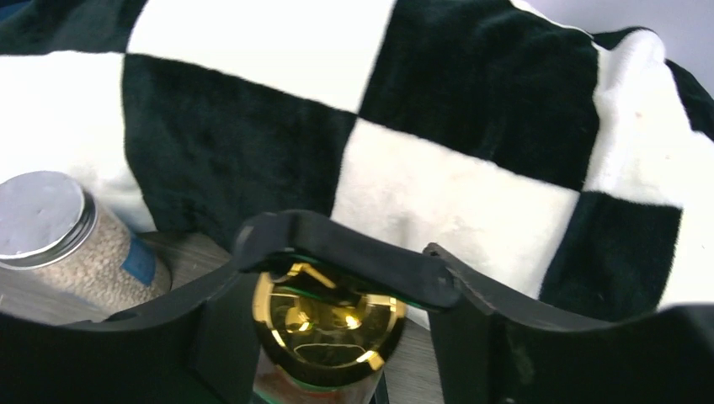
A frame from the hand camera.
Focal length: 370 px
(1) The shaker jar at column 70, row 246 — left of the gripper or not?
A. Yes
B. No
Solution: A. Yes
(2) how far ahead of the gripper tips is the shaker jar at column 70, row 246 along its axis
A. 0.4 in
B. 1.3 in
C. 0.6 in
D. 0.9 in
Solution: B. 1.3 in
